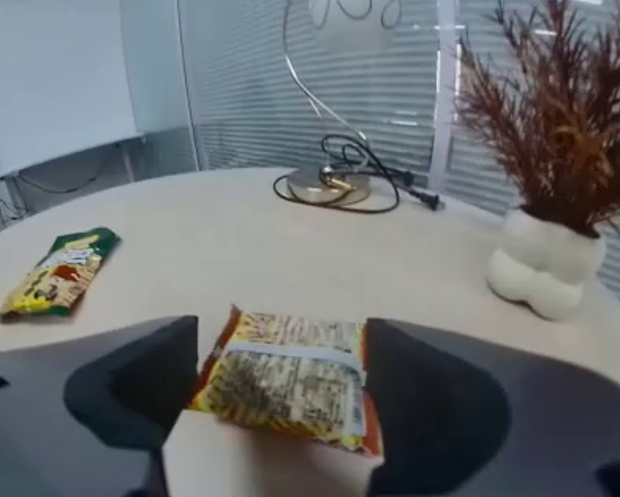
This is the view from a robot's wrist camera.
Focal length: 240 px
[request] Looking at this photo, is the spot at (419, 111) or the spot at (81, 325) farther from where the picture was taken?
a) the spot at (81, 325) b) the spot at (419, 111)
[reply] b
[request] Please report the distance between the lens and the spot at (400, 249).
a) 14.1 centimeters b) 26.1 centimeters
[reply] b
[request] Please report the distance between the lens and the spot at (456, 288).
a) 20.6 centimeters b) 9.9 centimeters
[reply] a
